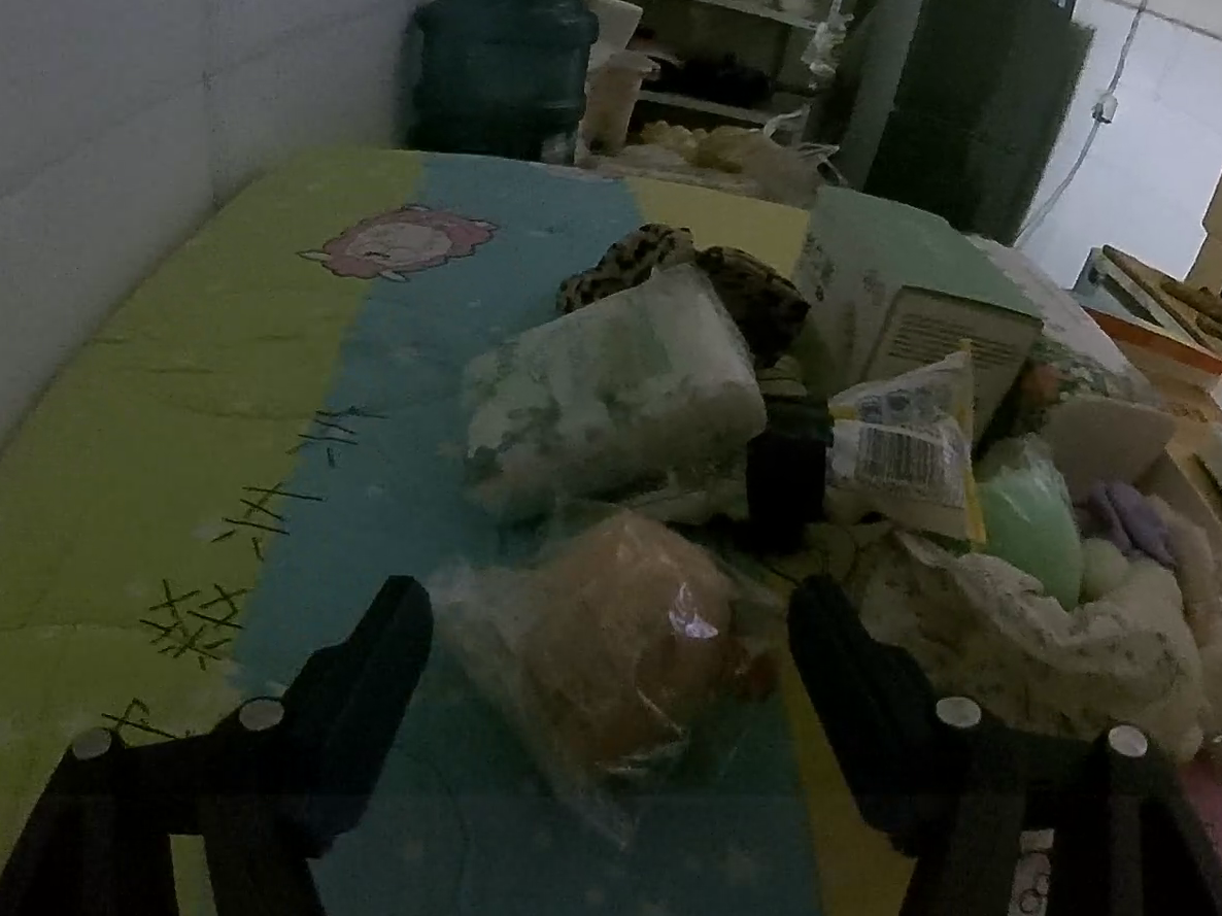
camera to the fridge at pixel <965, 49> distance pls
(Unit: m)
1.454 metres
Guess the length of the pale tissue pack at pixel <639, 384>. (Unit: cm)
7.4 centimetres
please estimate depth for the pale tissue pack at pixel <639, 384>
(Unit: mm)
150 millimetres
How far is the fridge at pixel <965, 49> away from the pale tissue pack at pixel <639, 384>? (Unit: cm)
200.8 centimetres
